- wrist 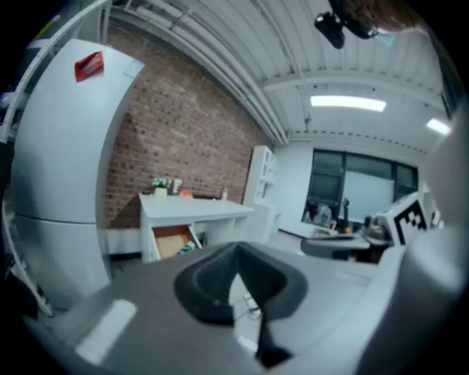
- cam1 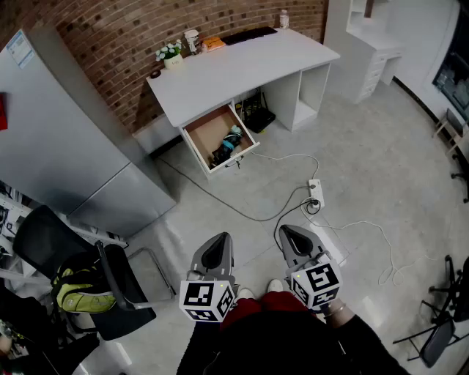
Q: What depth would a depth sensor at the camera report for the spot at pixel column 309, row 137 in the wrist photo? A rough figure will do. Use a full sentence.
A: The spot at pixel column 309, row 137 in the wrist photo has a depth from the camera of 2.5 m.
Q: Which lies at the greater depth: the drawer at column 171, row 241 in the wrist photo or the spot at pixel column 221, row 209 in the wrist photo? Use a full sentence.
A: Depth comparison of the drawer at column 171, row 241 in the wrist photo and the spot at pixel column 221, row 209 in the wrist photo: the farther is the spot at pixel column 221, row 209 in the wrist photo.
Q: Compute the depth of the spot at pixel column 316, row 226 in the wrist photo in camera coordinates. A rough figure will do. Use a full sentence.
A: The distance from the camera to the spot at pixel column 316, row 226 in the wrist photo is 2.3 m.
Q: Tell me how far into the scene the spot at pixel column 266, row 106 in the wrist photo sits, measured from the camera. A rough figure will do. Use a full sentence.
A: The image puts the spot at pixel column 266, row 106 in the wrist photo at a depth of 1.6 m.
